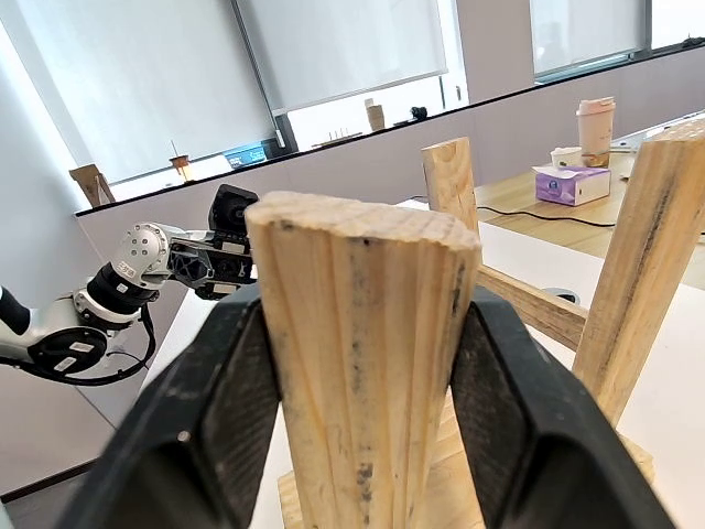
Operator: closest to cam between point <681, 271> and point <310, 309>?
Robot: Point <310, 309>.
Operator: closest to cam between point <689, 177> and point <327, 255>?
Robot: Point <327, 255>.
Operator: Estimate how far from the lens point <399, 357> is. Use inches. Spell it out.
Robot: Three inches.
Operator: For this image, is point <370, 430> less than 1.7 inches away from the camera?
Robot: No.
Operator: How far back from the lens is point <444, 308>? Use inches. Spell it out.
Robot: Three inches.
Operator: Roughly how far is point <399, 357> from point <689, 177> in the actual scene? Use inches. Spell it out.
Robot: Four inches.
